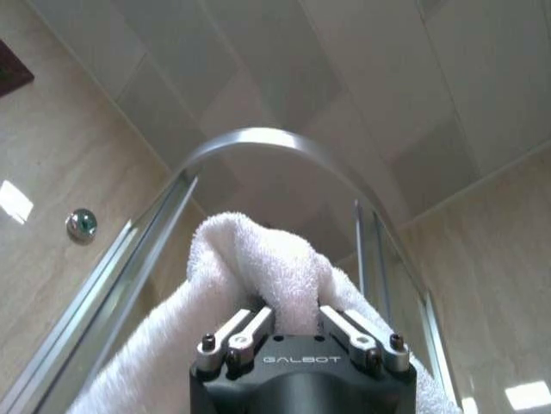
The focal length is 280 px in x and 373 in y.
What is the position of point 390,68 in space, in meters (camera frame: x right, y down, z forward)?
(0.455, -0.416, 1.099)

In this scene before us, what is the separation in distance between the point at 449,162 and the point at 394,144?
0.837 ft

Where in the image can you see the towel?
(259, 259)

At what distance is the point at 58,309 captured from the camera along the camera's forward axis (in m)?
0.941

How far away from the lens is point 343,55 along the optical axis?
43.62 inches

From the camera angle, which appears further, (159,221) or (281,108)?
(281,108)

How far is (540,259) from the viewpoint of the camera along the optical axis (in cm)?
93.0

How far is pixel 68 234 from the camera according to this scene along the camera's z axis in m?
1.047

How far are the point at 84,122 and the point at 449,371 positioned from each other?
5.332 feet

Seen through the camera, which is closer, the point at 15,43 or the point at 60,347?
the point at 60,347

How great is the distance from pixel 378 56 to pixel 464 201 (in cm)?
65.0

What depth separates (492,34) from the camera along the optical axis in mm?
993

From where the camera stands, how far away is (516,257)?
982 millimetres

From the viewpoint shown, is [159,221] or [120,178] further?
[120,178]

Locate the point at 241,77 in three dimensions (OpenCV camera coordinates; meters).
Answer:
(-0.147, -0.431, 1.218)

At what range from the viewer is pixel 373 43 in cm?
106.8

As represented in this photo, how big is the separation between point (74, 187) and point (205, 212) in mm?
619

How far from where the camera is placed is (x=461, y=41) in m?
1.020
